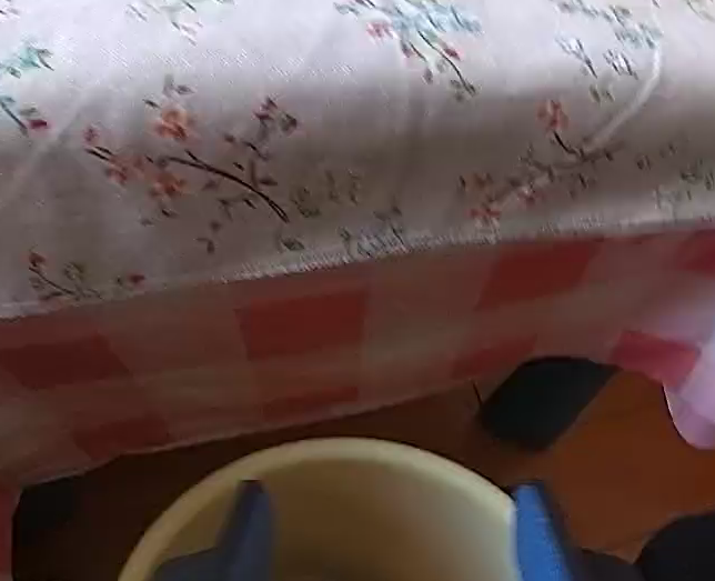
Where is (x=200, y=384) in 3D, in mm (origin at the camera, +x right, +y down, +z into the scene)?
(-78, 46, 332)

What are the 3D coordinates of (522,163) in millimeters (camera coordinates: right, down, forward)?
(54, -42, 220)

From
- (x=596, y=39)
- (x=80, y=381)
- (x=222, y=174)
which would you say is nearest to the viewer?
(x=222, y=174)

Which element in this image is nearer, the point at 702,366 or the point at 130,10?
the point at 130,10

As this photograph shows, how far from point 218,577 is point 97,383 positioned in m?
0.243

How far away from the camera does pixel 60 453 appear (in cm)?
36.1

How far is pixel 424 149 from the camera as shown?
0.202 meters

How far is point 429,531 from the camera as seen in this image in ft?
1.140

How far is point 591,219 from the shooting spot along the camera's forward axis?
0.253 metres

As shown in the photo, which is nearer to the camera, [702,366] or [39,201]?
[39,201]

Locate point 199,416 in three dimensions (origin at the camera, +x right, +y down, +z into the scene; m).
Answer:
(-0.088, 0.068, 0.367)

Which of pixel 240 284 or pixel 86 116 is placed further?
pixel 240 284

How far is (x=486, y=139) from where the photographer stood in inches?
8.12

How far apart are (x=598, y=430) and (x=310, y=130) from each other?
52.6cm

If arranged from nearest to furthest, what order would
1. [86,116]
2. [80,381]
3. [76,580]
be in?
1. [86,116]
2. [80,381]
3. [76,580]

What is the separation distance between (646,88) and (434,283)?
12.5 cm

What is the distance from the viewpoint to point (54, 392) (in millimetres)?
306

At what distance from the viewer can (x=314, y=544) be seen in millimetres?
404

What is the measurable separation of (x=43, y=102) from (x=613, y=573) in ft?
0.542

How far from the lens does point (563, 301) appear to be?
348mm

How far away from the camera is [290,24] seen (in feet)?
0.616

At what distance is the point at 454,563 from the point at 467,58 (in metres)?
0.275

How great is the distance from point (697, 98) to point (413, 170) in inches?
4.40
